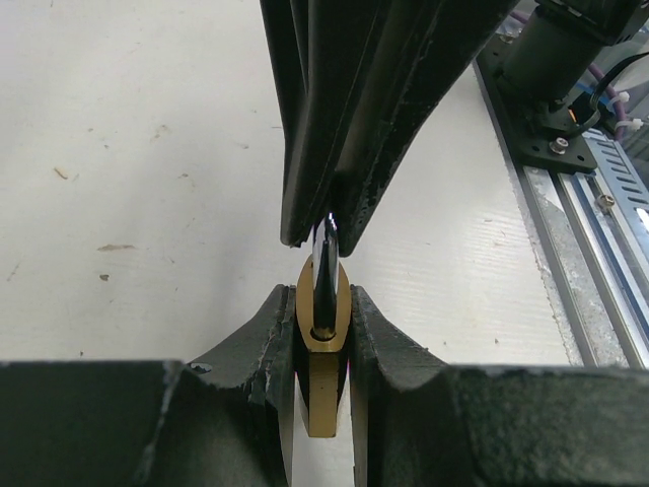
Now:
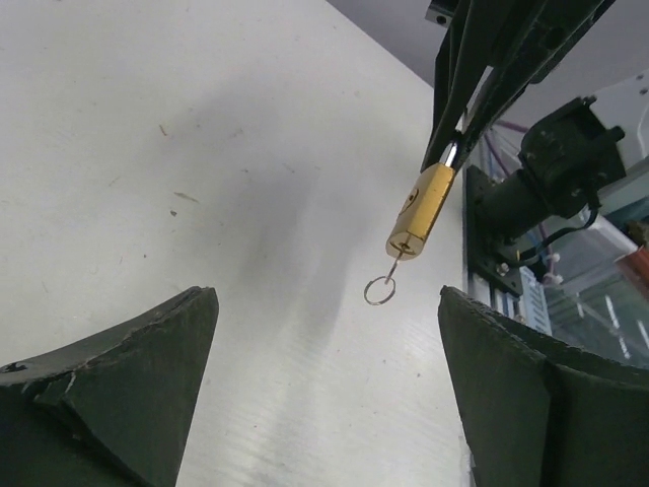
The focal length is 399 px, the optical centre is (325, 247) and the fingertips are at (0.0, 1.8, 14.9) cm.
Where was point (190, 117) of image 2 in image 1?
[92, 139]
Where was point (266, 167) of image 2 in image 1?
[210, 158]
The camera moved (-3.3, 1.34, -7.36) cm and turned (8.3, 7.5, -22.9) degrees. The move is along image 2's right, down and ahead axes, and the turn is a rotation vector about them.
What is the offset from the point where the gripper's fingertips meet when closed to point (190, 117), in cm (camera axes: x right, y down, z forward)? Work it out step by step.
Same point in image 1: (92, 139)
Lens distortion: small
With the camera's turn undone = (92, 139) rotated by (-8.3, -7.5, 22.9) degrees = (84, 97)
Disparity in x = 84 - 190 = -106 px
Pixels from centre = 84 - 325 = -241 px
Depth = (focal length * move right - pixels from centre * move ahead) / disparity = (399 * (-3.3) - (-241) * (-7.36)) / (-106) = (-1316.7 - 1773.76) / (-106) = -3090.46 / (-106) = 29.2 cm
Right of the camera = (x - centre x) * depth / focal length = (190 - 325) * 29.2 / 399 = -9.9 cm
Down from the camera = (y - centre y) * depth / focal length = (117 - 247) * 29.2 / 399 = -9.5 cm
Offset = (right, down, depth) - fingertips = (-9.9, -9.5, 29.2) - (0.0, 1.8, 14.9) = (-9.9, -11.3, 14.3) cm
Between the fingers? no
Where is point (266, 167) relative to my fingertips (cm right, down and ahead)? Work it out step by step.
Same point in image 1: (210, 158)
Lens distortion: small
With the camera's turn undone = (210, 158) rotated by (-8.3, -7.5, 22.9) degrees = (190, 165)
Disparity in x = 190 - 266 = -76 px
Pixels from centre = 190 - 325 = -135 px
Depth = (focal length * move right - pixels from centre * move ahead) / disparity = (399 * (-3.3) - (-135) * (-7.36)) / (-76) = (-1316.7 - 993.6) / (-76) = -2310.3 / (-76) = 30.4 cm
Right of the camera = (x - centre x) * depth / focal length = (266 - 325) * 30.4 / 399 = -4.5 cm
Down from the camera = (y - centre y) * depth / focal length = (167 - 247) * 30.4 / 399 = -6.1 cm
Offset = (right, down, depth) - fingertips = (-4.5, -6.1, 30.4) - (0.0, 1.8, 14.9) = (-4.5, -7.9, 15.5) cm
Between the fingers? no
